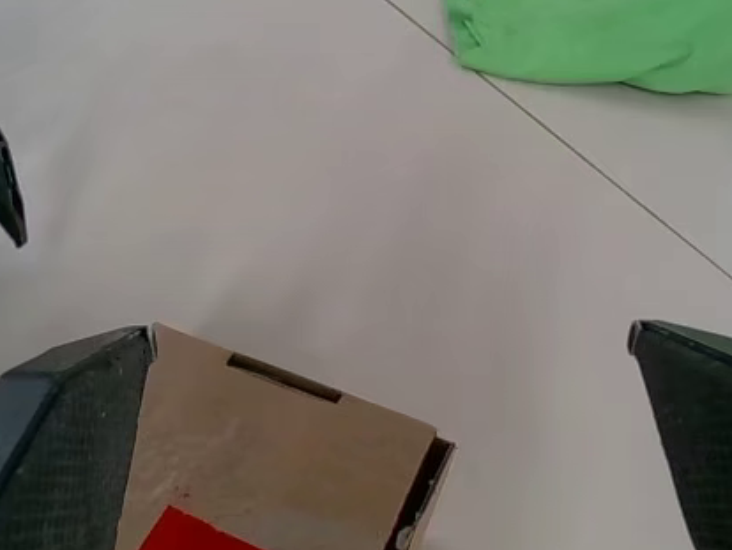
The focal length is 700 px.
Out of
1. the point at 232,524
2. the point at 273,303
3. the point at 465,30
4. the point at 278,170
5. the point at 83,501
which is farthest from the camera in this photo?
the point at 465,30

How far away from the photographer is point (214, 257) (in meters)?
0.310

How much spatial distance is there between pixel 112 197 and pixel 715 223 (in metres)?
0.295

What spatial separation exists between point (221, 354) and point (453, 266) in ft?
0.476

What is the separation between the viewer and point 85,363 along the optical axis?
3.07 inches

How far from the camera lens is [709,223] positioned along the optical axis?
34.1cm

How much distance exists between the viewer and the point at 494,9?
47.7 centimetres

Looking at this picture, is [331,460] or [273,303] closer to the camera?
[331,460]

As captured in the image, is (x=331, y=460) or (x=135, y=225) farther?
(x=135, y=225)

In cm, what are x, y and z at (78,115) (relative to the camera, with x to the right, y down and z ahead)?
(-16.1, -8.9, 38.9)

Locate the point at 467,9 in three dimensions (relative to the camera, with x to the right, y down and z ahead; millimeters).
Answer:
(70, -183, 483)

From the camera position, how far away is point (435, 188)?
0.352m

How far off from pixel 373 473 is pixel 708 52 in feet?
1.214

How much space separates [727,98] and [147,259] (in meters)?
0.356

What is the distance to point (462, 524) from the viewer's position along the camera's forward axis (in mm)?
222

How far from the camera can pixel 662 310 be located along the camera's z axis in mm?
297

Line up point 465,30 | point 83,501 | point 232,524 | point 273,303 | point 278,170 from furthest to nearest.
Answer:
point 465,30 → point 278,170 → point 273,303 → point 232,524 → point 83,501

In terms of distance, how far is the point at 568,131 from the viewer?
39.5 centimetres

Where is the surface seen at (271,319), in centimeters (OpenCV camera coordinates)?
(-3.9, 1.8, 28.4)

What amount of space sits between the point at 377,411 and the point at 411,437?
1.2cm

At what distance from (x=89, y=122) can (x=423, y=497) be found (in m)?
0.310

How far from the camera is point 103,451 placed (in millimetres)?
84

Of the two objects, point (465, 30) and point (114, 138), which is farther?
point (465, 30)
